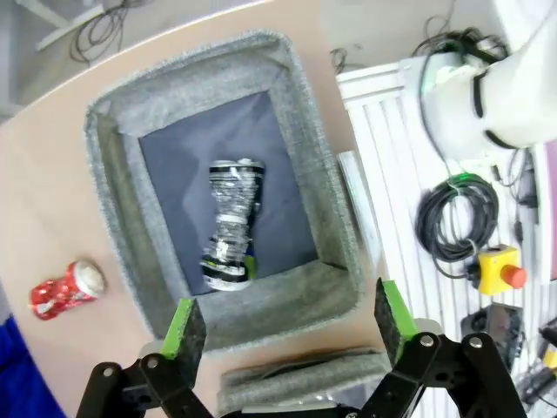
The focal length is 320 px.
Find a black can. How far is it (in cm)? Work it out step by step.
Position in the image: (231, 224)
Endpoints: (225, 290), (238, 160)
Size in pixels = √((238 - 225)² + (290 - 160)²) = 131 px
True size ≈ 13.2 cm
Distance from the camera = focal length × true size / size in pixels = 320 × 13.2 / 131 = 32.2 cm
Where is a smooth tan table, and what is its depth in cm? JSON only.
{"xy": [43, 218], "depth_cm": 36.5}
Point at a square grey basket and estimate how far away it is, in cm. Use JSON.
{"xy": [113, 183], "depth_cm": 30.2}
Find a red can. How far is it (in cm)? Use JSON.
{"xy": [67, 289], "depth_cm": 33.4}
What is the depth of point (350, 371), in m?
0.314
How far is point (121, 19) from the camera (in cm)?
118.3
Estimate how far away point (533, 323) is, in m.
0.516
